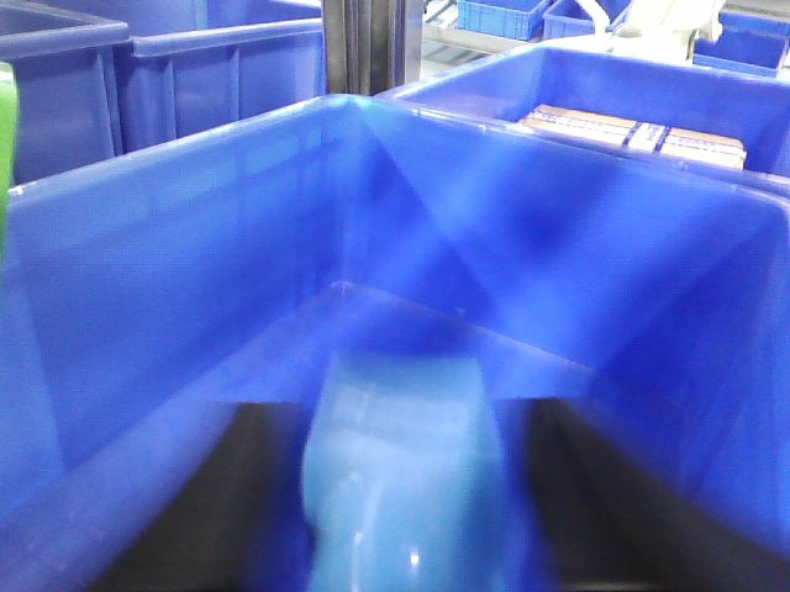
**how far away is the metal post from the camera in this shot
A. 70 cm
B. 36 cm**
A. 70 cm

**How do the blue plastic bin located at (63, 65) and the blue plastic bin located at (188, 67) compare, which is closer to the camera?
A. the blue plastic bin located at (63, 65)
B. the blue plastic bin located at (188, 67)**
A. the blue plastic bin located at (63, 65)

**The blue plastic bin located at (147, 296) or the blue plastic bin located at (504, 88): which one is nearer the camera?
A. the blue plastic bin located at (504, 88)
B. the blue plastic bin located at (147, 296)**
B. the blue plastic bin located at (147, 296)

